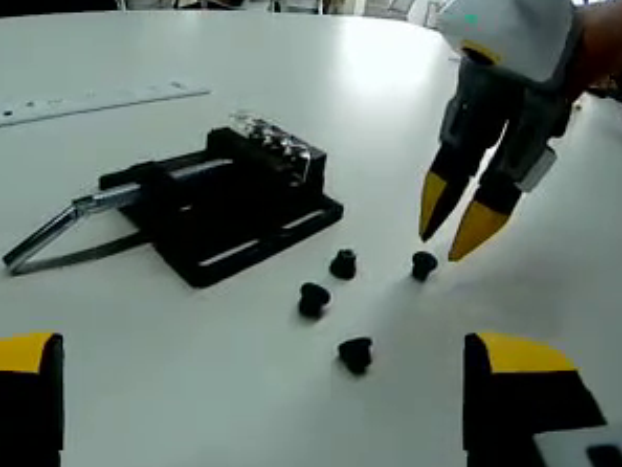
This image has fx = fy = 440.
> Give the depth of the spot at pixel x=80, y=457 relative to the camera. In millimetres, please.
It's roughly 156 millimetres from the lens.
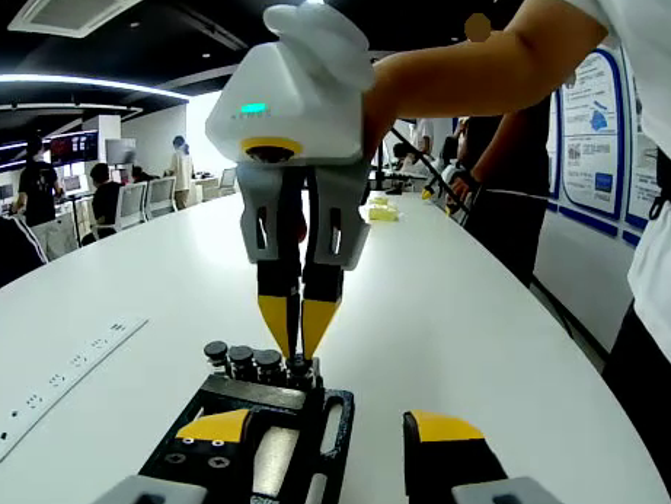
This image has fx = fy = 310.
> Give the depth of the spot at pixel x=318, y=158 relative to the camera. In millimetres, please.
It's roughly 160 millimetres from the lens.
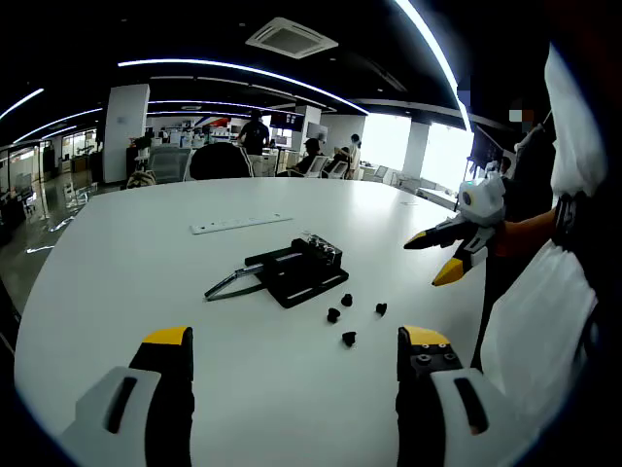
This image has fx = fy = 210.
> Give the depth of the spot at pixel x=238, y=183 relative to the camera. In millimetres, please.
It's roughly 949 millimetres from the lens.
